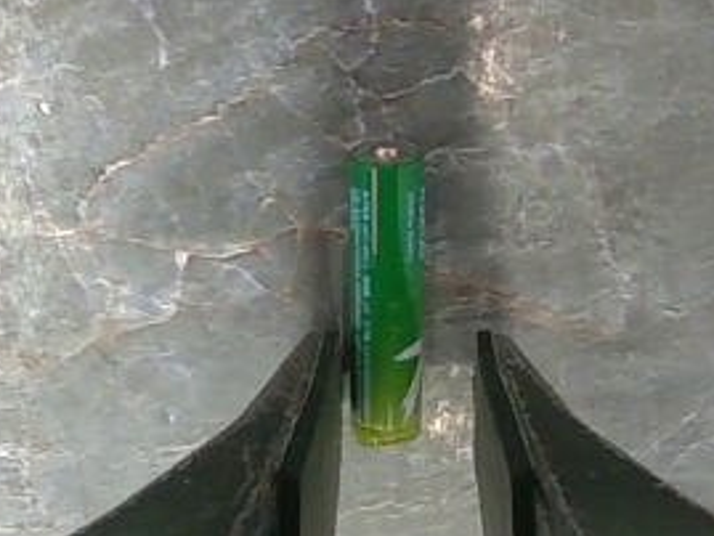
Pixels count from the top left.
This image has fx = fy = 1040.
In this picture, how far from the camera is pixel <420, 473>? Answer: 16.3 cm
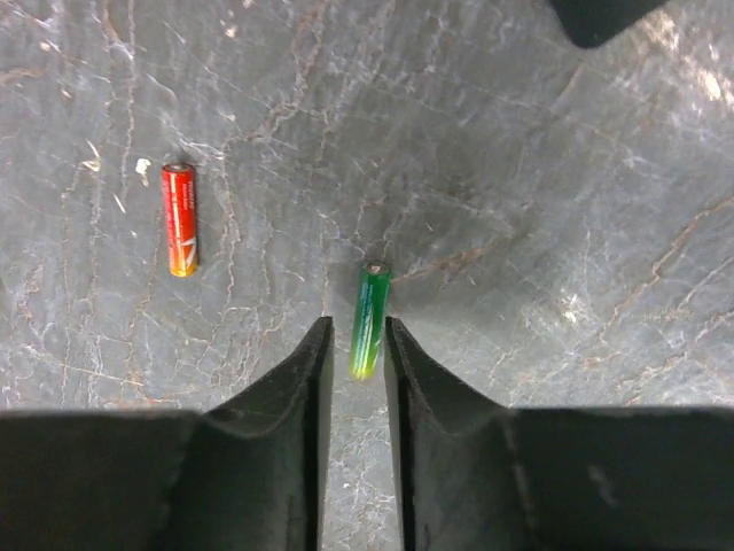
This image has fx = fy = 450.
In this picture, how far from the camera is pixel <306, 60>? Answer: 13.0 cm
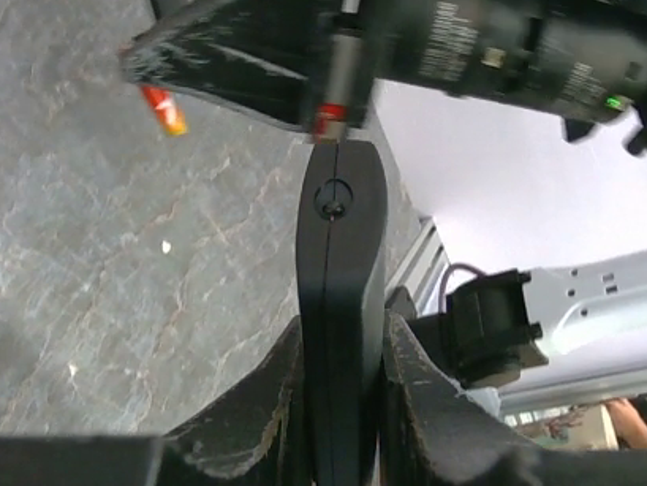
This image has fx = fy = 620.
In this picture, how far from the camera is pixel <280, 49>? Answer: 24.3 cm
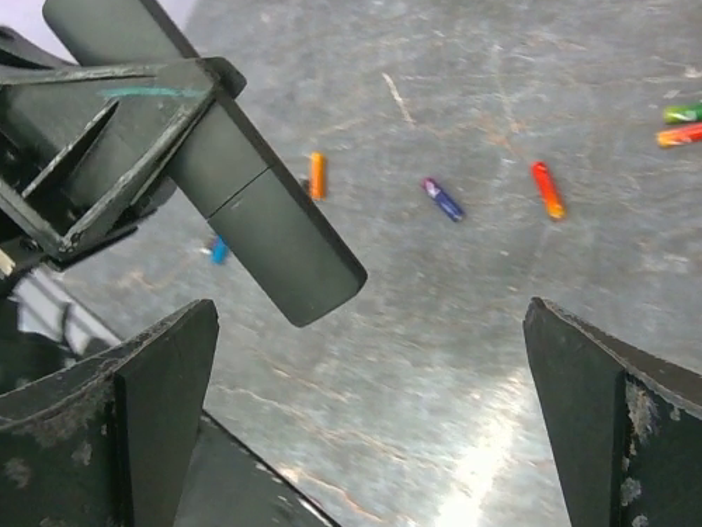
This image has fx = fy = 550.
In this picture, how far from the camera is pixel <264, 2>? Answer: 61.0 cm
